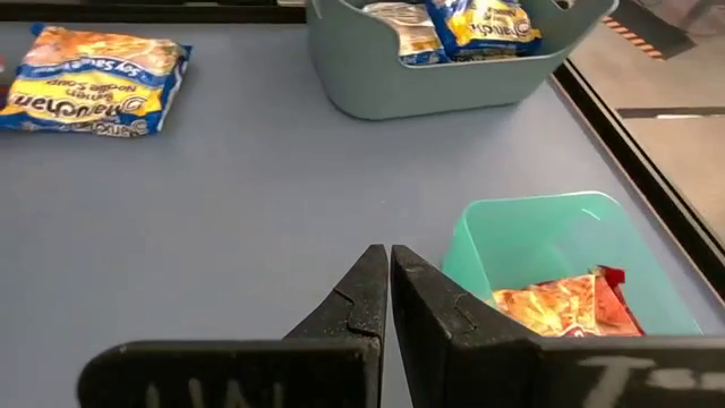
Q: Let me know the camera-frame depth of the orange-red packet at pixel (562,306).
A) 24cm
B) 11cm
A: A
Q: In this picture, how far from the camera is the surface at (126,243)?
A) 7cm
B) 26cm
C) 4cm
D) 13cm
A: B
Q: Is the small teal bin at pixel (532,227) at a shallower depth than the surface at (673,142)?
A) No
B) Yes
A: B
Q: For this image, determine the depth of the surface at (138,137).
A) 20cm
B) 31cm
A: B
